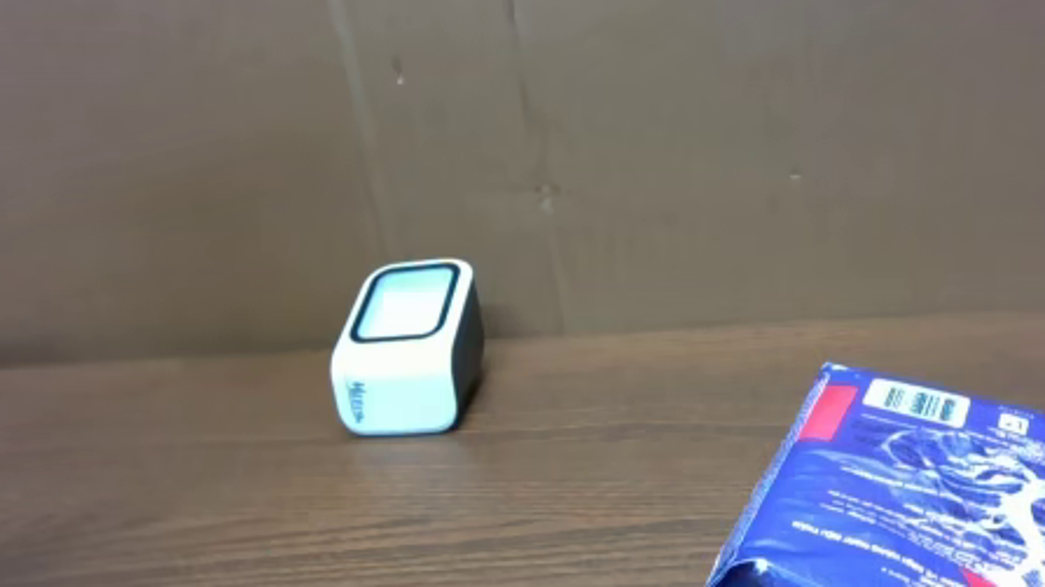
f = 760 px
The scanner — how wide is it in reality? Reply in plain English.
Approximately 108 mm.

At what distance from the camera does the scanner appear? Reply in plain English.
Approximately 525 mm.

Kindly provide the distance between the barcode at (926,401) and the purple-blue packet at (992,543). Reply in plain English.
Estimated: 66 mm.

